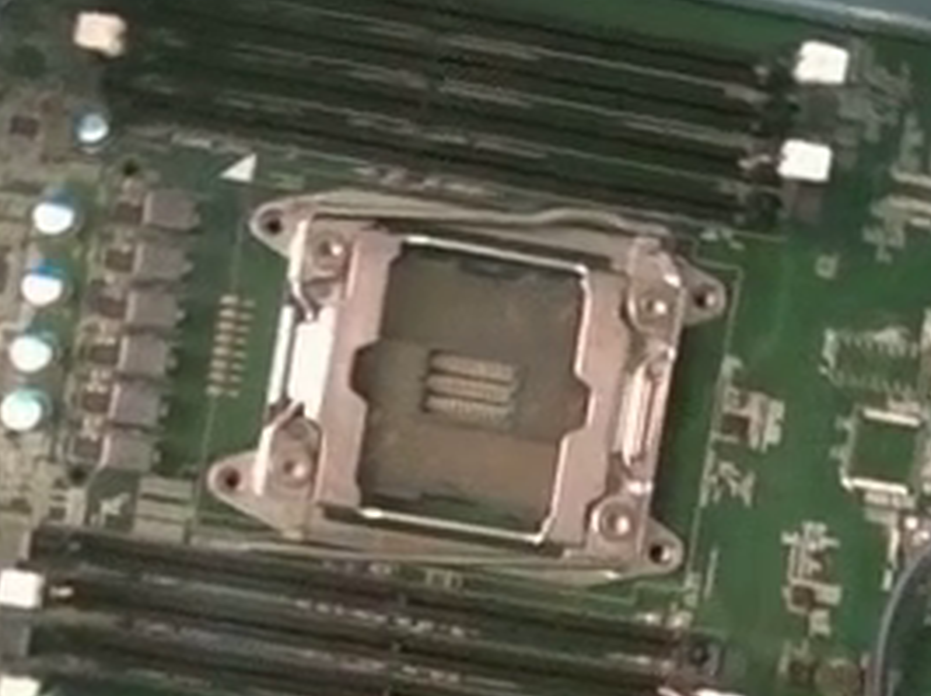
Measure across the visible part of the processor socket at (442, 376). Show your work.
Physical size ≈ 8.5 cm
Edges: (278, 350), (668, 414)
Size in pixels = √((668 - 278)² + (414 - 350)²) = 395 px
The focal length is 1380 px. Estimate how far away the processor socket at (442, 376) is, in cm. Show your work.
Distance = focal length · physical size / size in pixels = 1380 · 8.5 / 395 = 29.7 cm
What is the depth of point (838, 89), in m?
0.30
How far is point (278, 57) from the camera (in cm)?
29.8
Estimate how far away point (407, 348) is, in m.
0.30
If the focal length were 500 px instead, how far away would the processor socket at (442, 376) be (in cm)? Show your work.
Distance = focal length · physical size / size in pixels = 500 · 8.5 / 395 = 10.8 cm
